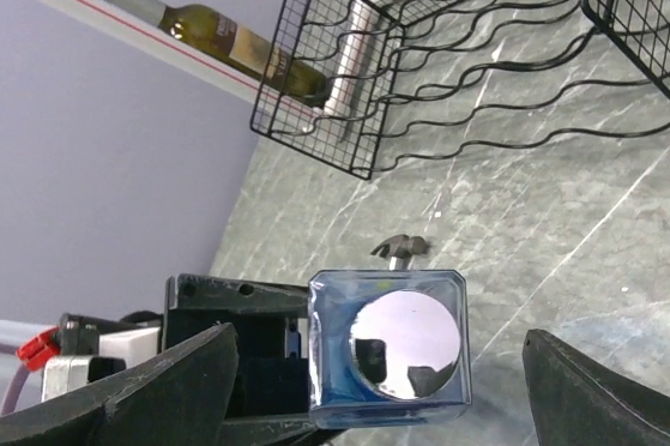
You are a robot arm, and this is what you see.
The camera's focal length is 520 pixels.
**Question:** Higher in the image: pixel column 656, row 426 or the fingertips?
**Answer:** the fingertips

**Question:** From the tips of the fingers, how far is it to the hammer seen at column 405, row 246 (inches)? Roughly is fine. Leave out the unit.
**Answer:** 14

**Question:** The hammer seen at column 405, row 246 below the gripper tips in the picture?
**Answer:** no

